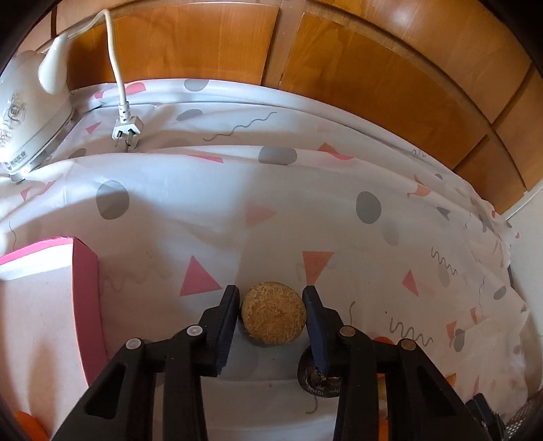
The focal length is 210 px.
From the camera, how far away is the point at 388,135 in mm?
242

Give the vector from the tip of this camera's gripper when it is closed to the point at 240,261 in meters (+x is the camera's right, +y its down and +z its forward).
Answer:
(-0.019, -0.018, 0.007)

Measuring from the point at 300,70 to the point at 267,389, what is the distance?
31.6 centimetres

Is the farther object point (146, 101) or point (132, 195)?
point (146, 101)

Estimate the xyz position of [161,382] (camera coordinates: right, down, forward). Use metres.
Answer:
(-0.064, 0.086, 0.088)

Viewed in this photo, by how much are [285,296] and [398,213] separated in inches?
6.39

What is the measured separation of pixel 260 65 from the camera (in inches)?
7.63

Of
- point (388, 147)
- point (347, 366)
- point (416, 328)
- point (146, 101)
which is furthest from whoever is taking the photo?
point (388, 147)

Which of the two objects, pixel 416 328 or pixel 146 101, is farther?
pixel 146 101

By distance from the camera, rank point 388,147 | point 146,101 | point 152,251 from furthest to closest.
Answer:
point 388,147, point 146,101, point 152,251

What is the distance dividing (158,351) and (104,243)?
0.324 feet

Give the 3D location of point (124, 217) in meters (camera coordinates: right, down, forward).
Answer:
(-0.106, -0.014, 0.126)

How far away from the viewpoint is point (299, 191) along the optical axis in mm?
166

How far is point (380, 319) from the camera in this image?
14.2 centimetres

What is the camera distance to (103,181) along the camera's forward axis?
4.59 inches

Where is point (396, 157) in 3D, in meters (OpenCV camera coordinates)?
(0.169, -0.106, 0.226)

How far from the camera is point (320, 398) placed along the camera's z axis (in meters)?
0.105

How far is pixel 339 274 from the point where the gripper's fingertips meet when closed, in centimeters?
5.7

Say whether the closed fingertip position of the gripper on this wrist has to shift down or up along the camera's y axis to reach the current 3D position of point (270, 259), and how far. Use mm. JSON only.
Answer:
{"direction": "up", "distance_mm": 19}

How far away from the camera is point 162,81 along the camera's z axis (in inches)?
7.30

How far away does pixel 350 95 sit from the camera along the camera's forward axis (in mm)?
217

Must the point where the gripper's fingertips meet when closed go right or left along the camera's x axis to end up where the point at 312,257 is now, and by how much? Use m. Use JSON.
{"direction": "right", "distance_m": 0.032}

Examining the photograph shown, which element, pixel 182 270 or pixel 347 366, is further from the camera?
pixel 182 270

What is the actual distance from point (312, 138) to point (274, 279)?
15.3 cm

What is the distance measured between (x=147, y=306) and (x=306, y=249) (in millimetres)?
117

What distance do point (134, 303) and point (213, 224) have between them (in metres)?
0.077

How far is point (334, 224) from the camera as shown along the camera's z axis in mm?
169
